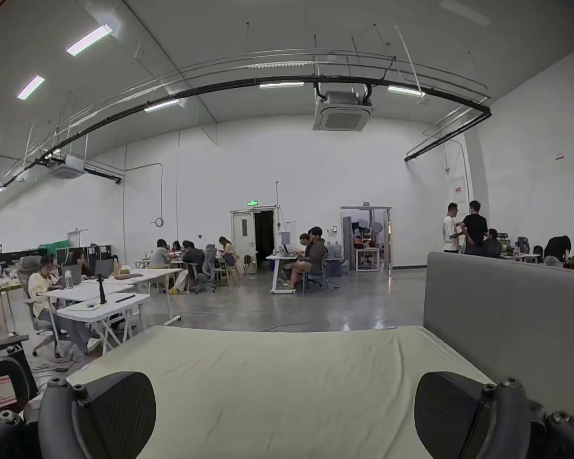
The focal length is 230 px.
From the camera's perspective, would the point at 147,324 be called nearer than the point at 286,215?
Yes

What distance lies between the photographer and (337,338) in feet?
4.198

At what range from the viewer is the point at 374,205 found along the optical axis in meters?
7.198

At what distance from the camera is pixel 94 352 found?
150.6cm

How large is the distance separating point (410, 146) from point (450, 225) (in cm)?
463.2

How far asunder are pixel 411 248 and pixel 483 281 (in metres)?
7.144

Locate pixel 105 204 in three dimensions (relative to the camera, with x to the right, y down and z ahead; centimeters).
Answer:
(-720.5, -126.7, 740.9)

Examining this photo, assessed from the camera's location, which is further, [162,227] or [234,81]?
[162,227]

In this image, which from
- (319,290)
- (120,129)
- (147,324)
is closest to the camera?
(147,324)

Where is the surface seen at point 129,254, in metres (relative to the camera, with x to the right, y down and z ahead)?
(-5.894, 0.764, 7.314)

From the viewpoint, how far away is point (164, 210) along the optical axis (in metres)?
7.379

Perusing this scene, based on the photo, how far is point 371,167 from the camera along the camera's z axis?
7265 millimetres

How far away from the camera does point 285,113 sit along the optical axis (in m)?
7.351

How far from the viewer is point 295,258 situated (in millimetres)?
4498

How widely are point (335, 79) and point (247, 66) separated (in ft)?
4.709

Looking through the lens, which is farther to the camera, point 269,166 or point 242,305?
point 269,166

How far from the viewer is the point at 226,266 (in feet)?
17.887

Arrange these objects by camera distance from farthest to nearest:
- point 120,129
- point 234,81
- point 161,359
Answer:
1. point 120,129
2. point 234,81
3. point 161,359

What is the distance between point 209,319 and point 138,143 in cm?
811.7

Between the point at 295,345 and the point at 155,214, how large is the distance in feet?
25.828

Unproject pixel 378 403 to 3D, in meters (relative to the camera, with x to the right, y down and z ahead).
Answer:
(0.340, 0.618, 0.634)

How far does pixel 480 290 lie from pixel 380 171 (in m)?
7.191

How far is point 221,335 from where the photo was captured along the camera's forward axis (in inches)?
53.26
